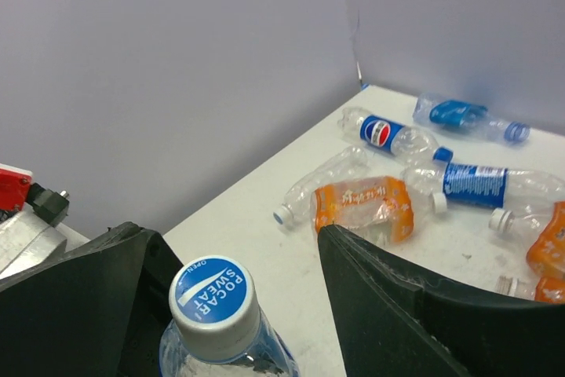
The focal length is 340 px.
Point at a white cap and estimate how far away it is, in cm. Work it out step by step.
Location: (213, 304)
Opposite edges: (198, 259), (233, 357)
Apparent size = √((233 − 198)² + (357 − 259)²) = 104 px
True size ≈ 3.5 cm
Distance = focal length × true size / apparent size = 340 × 3.5 / 104 = 11.4 cm
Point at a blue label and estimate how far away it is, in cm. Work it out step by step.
Location: (474, 184)
Opposite edges: (472, 204), (476, 165)
Apparent size = √((476 − 472)² + (204 − 165)²) = 39 px
True size ≈ 5.6 cm
Distance = focal length × true size / apparent size = 340 × 5.6 / 39 = 48.8 cm
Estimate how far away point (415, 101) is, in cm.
74.2
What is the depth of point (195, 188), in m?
0.795
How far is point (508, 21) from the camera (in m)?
0.515
